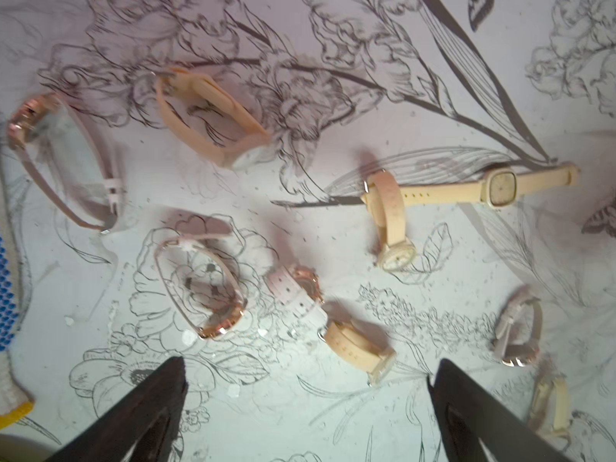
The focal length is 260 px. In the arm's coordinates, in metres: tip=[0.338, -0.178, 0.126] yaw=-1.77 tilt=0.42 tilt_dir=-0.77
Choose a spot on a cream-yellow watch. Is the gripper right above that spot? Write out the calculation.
Cream-yellow watch: pixel (382, 196)
Where the gripper would land: (287, 305)
Error right in the picture ≈ 0.070 m
Error up in the picture ≈ 0.059 m
Picture right, in the arm's axes = (cos(yaw), sin(yaw)) = (cos(-1.77), sin(-1.77)) = (-0.198, -0.980)
Picture up, in the arm's axes = (-sin(yaw), cos(yaw)) = (0.980, -0.198)
Move = error right · picture right + error up · picture up = 0.070 · (-0.198, -0.980) + 0.059 · (0.980, -0.198) = (0.044, -0.080) m
Goal = tip + move = (0.338, -0.178) + (0.044, -0.080) = (0.382, -0.258) m
Length of the move = √(0.044² + (-0.080)²) = 0.091 m
Lined up (within 0.02 m)? 0.091 ≥ 0.02, so no
